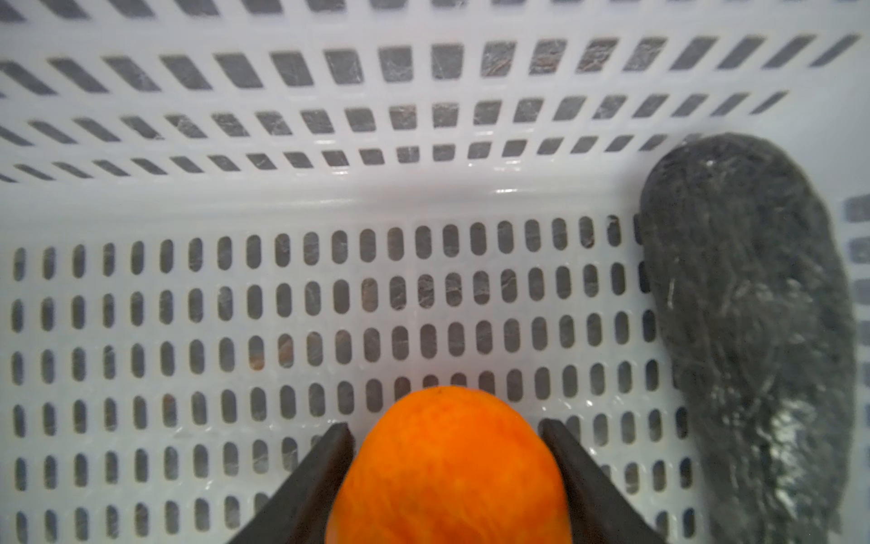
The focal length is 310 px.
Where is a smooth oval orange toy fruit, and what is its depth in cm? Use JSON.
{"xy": [454, 477], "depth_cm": 6.5}
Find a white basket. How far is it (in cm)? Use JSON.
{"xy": [252, 155], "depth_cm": 8.1}
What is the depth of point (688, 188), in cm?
8.0
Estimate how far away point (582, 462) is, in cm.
7.6
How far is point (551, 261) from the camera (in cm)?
10.2
